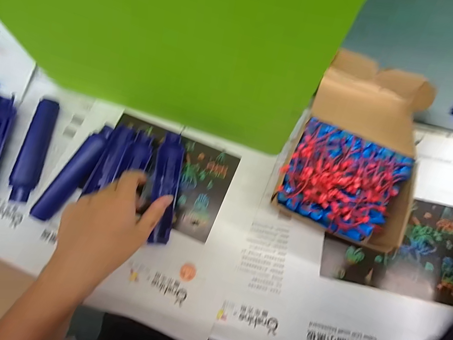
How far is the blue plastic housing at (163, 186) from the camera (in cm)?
36.8
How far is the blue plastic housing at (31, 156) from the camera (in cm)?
37.9
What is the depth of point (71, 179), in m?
0.367
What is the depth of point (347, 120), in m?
0.345
